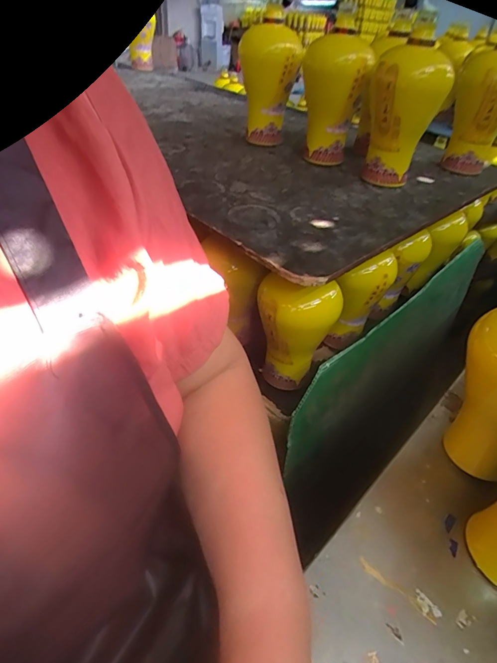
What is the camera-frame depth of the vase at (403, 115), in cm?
53.3
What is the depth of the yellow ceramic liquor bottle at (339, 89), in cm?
57.5
